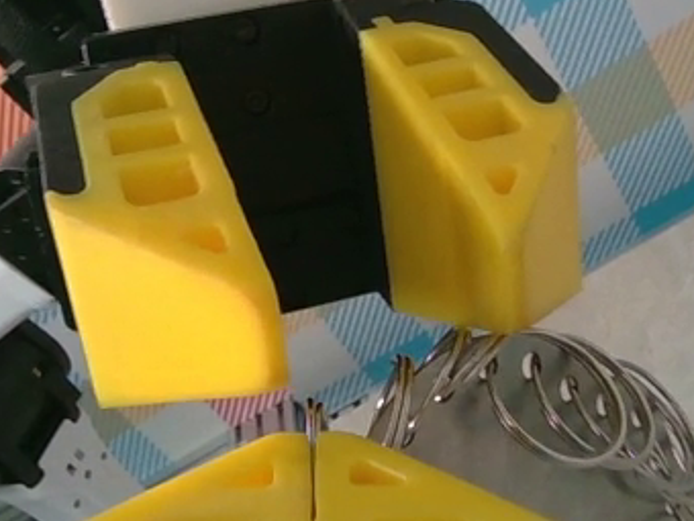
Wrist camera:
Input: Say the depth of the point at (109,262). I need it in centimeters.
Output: 10.7 centimeters
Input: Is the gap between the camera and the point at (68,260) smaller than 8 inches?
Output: yes
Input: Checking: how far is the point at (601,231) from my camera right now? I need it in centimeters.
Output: 90.3 centimeters
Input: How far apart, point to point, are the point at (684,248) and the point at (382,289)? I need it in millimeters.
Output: 703 millimeters
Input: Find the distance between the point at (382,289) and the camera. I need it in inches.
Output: 6.9 inches
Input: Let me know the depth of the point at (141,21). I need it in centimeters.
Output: 15.9 centimeters
